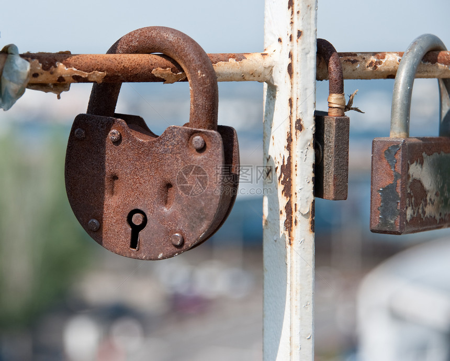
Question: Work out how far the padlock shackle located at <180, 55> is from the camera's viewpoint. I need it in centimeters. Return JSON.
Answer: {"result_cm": 40.0}

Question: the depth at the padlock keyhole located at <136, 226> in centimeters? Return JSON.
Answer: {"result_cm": 42.2}

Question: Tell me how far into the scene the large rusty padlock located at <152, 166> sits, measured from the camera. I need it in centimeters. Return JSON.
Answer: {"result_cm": 41.2}

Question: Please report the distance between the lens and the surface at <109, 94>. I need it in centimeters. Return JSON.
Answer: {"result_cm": 43.7}

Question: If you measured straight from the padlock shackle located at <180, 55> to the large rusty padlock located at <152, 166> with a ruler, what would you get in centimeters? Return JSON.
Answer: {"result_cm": 6.3}

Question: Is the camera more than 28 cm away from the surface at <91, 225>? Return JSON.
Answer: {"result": true}

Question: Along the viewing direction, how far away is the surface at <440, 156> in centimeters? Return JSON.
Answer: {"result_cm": 47.4}

